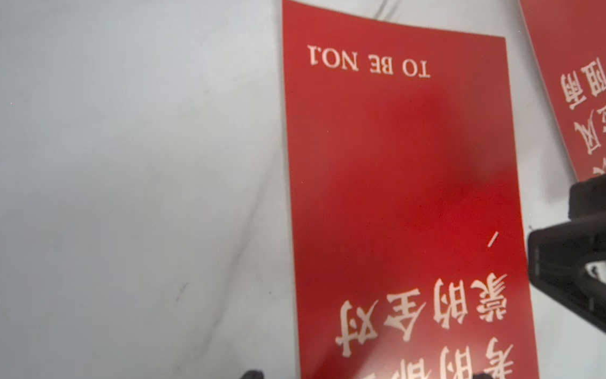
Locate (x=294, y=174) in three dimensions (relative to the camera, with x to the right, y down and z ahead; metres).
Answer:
(-0.002, -0.004, 0.117)

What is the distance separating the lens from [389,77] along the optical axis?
127mm

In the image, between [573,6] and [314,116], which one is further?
[573,6]

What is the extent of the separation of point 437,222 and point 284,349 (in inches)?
2.57

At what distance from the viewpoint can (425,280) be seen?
0.122 meters

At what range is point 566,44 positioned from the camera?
0.148m

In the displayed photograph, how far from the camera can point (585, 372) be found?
0.132 metres

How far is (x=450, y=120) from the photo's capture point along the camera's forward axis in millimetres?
131

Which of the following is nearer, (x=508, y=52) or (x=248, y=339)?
(x=248, y=339)

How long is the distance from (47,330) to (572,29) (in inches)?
8.65

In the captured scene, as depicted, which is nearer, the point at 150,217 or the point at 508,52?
the point at 150,217

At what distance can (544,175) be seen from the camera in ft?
0.453

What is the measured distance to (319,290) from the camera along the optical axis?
0.115 m

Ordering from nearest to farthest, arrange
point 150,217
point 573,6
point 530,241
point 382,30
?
point 530,241, point 150,217, point 382,30, point 573,6

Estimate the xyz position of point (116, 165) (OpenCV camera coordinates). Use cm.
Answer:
(-4.8, -0.6, 10.8)

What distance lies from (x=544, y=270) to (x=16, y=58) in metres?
0.144

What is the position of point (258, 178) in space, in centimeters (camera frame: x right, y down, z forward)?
(-1.2, -0.3, 11.5)

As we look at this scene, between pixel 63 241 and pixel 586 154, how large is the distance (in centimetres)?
19.5

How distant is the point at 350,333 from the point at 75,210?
82 millimetres

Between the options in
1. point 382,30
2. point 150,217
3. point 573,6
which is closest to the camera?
point 150,217

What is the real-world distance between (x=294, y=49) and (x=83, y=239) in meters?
0.077

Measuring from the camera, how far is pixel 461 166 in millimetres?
130

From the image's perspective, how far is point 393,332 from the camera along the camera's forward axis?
0.118 metres
